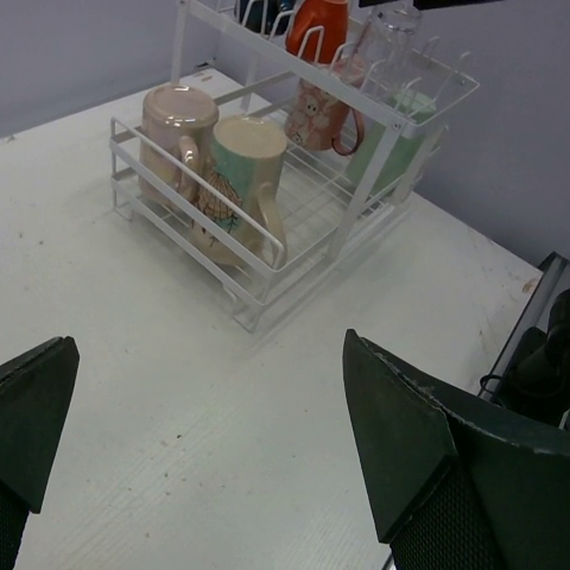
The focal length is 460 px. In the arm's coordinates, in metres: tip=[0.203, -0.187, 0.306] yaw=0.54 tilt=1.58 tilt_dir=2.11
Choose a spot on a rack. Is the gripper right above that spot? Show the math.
Rack: pixel (258, 311)
Spot straight below the gripper: (152, 566)
Gap right in the image ≈ 0.087 m
Gap up in the image ≈ 0.234 m
Image right, in the arm's axes = (cos(yaw), sin(yaw)) = (cos(0.54), sin(0.54)) = (0.858, 0.514)
Image up, in the arm's axes = (-sin(yaw), cos(yaw)) = (-0.514, 0.858)
Move = gap right × image right + gap up × image up = 0.087 × (0.858, 0.514) + 0.234 × (-0.514, 0.858) = (-0.046, 0.245) m
New position = tip + move = (0.203, -0.187) + (-0.046, 0.245) = (0.157, 0.058) m
Length of the move = √((-0.046)² + 0.245²) = 0.249 m
Lined up (within 0.02 m)? 0.249 ≥ 0.02, so no
